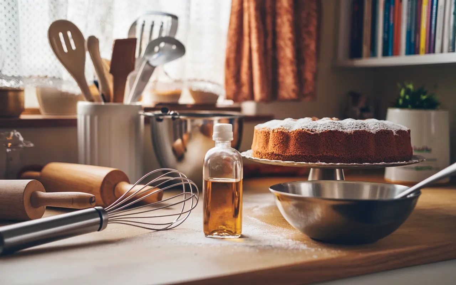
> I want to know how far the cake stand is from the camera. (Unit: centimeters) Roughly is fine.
107 cm
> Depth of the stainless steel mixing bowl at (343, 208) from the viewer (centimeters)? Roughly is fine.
88 cm
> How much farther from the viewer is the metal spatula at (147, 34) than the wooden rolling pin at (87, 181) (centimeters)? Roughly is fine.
28 cm
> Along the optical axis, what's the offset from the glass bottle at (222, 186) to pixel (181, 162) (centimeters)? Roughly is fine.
29 cm
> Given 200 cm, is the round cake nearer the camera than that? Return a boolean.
true
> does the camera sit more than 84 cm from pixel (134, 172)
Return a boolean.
true
